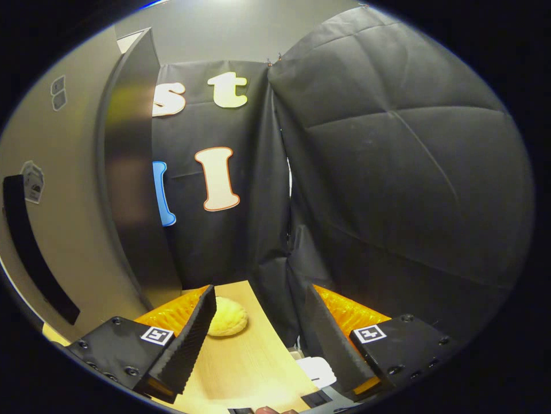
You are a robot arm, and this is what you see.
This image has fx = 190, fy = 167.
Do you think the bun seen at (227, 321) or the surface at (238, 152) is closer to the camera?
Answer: It's the bun seen at (227, 321).
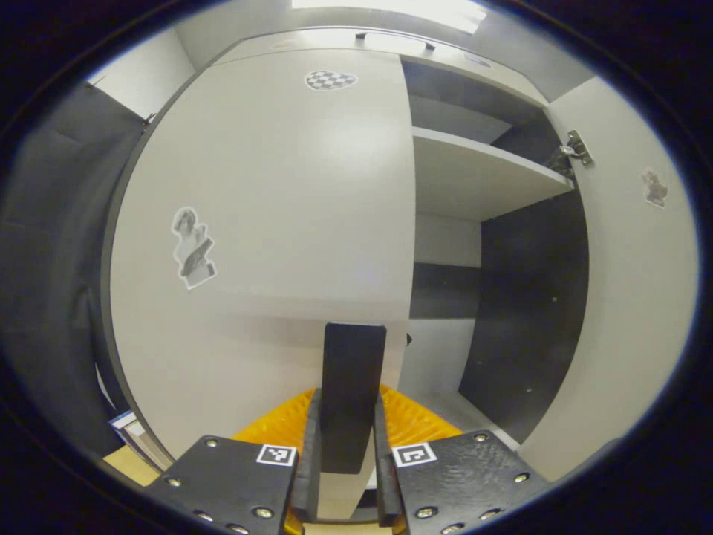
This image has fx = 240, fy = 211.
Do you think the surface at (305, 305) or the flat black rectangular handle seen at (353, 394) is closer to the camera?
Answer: It's the flat black rectangular handle seen at (353, 394).
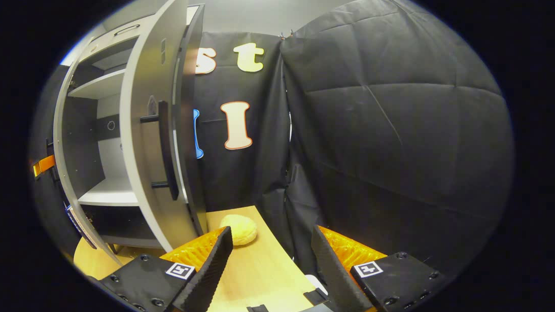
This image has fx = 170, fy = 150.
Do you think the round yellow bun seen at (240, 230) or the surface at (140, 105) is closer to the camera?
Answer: It's the surface at (140, 105).
